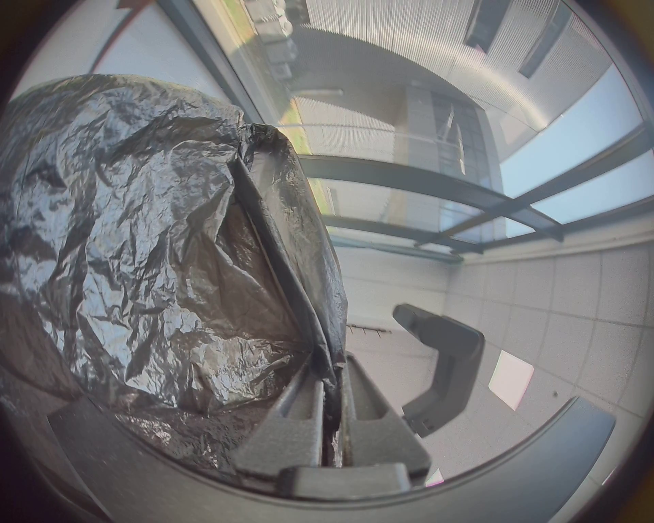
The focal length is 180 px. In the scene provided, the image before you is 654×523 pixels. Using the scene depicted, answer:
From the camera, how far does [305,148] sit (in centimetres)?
107.6

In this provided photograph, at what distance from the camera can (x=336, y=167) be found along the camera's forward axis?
110.2 centimetres
